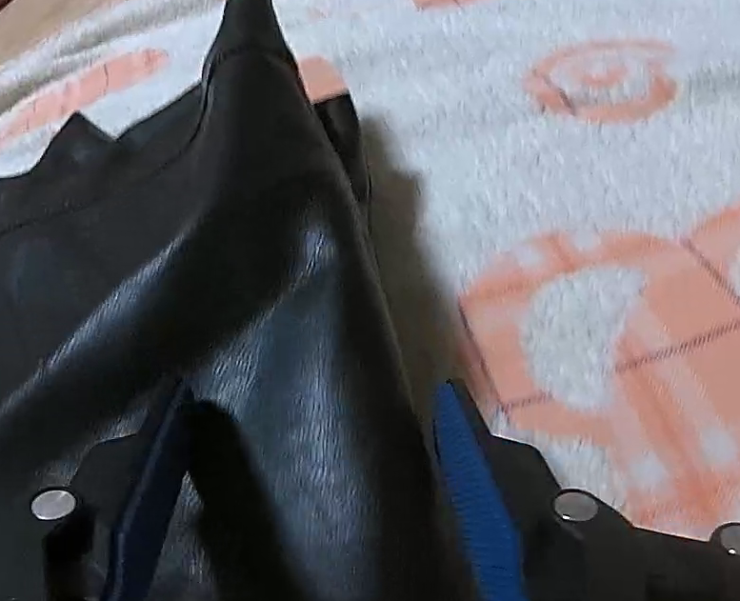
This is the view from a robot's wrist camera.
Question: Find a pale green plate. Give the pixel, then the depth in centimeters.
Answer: The camera can't see the pale green plate from here.

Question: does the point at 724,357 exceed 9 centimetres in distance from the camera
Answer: yes

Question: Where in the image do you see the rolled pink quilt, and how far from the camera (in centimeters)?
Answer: I can't answer that: there isn't a rolled pink quilt in the photo.

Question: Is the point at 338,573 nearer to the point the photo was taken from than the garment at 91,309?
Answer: yes

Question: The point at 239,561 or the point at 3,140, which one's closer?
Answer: the point at 239,561

